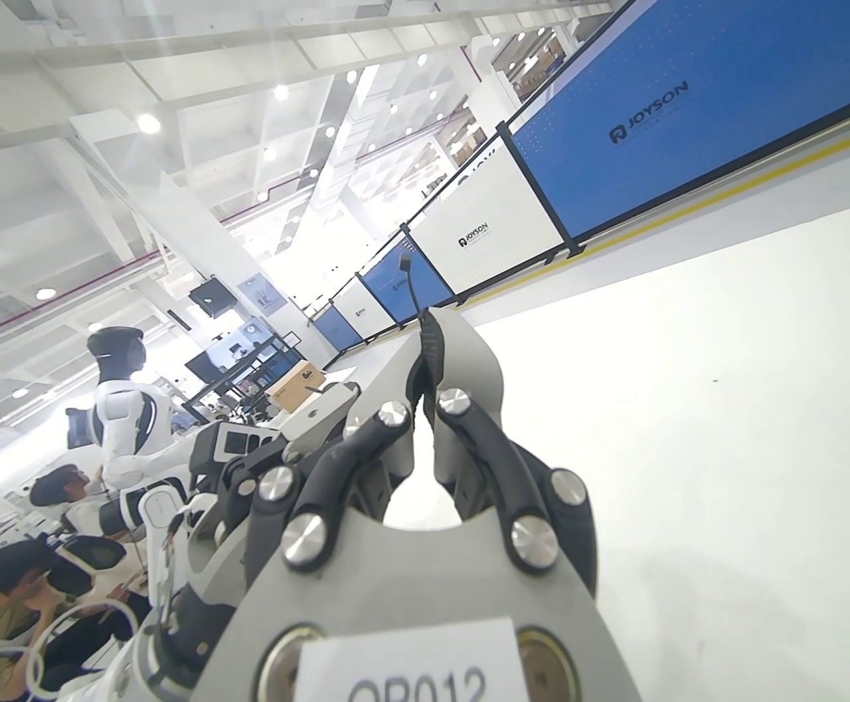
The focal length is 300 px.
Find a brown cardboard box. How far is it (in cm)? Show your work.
Position in the image: (290, 393)
Opposite edges: (277, 403), (315, 367)
Size in the image = sqrt((315 - 277)^2 + (403 - 367)^2) = 52 px
True size ≈ 26.5 cm
Distance from the camera = focal length * true size / size in the image = 300 * 26.5 / 52 = 152.9 cm
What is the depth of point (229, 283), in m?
4.152
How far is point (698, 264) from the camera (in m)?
0.359
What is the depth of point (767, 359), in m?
0.226
